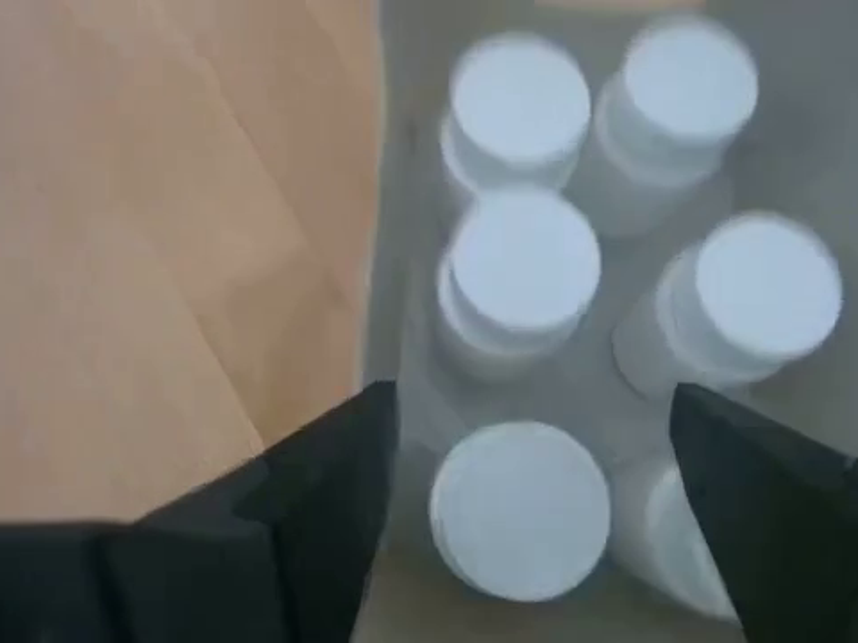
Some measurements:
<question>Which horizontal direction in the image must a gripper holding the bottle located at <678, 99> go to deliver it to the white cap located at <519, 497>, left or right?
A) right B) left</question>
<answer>B</answer>
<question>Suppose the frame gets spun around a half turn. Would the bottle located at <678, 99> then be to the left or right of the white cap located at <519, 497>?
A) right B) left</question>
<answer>B</answer>
